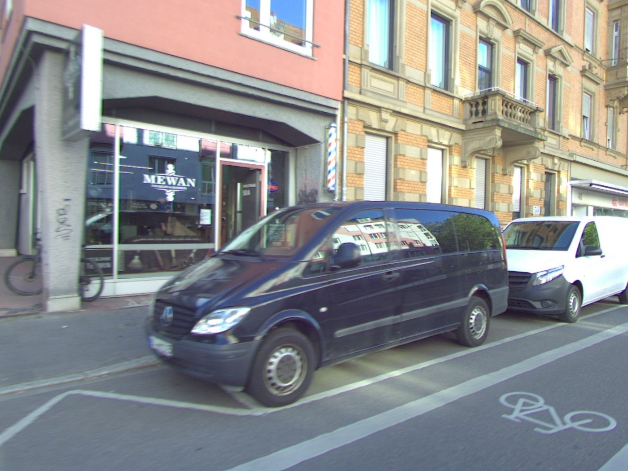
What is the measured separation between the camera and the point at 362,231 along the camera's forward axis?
5.22 metres

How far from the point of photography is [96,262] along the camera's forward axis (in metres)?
7.58

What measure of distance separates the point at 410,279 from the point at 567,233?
5688mm

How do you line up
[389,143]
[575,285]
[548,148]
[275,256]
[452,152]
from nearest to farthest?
[275,256], [575,285], [389,143], [452,152], [548,148]

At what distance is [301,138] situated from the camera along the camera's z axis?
10.1 metres

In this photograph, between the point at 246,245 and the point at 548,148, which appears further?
the point at 548,148

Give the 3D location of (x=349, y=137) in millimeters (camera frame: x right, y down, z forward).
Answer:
(842, -2206, 10420)

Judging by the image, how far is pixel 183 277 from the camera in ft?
15.0

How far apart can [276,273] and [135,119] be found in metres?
5.94

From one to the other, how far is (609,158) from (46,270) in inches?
911

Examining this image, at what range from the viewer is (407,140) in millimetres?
11730

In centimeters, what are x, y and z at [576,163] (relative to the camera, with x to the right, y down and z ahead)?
(1106, -293, 1844)

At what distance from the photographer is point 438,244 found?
5481mm

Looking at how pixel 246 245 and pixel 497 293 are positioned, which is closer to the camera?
pixel 246 245

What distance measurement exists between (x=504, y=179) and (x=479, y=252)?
1012 cm

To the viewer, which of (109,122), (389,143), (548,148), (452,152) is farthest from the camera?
(548,148)

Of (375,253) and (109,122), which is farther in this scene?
(109,122)

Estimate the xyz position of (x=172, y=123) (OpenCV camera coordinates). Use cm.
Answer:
(-287, -219, 910)

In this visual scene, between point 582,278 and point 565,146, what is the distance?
12.3 metres

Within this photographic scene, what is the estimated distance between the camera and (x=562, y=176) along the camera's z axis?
1774 cm

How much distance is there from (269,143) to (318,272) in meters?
6.65

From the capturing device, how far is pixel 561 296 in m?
7.27

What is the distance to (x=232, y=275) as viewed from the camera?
4.04m
